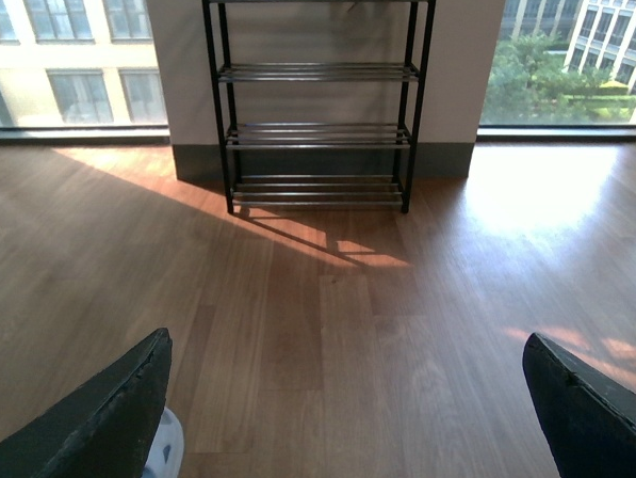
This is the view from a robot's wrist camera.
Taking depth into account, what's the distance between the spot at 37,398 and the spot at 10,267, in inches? 17.7 inches
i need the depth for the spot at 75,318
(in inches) 32.7 inches
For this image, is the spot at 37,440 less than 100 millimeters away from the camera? yes
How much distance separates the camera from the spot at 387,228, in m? 1.147 meters
